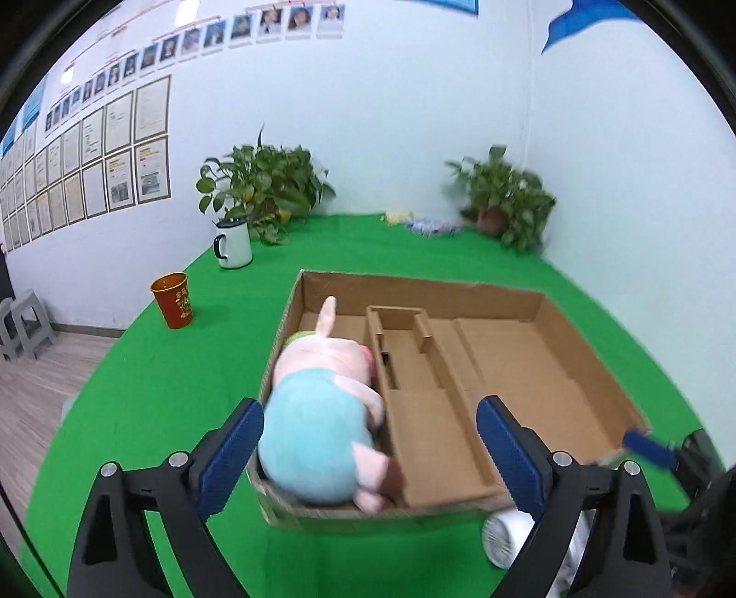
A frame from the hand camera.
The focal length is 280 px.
The red cup at (174, 299) vs the plush pig at (322, 414): is the first one nearer the camera?
Answer: No.
The white mug at (234, 244) vs the point at (416, 173): is the first one nearer the camera?
Answer: Yes.
The point at (416, 161) vs the shallow cardboard box at (529, 349): is the first one nearer the camera?
Answer: No.
The point at (183, 286) vs the point at (407, 156): is the first one nearer the camera?
Answer: Yes.
The point at (227, 430) vs the point at (346, 162): is the first one nearer the camera?
Answer: Yes.
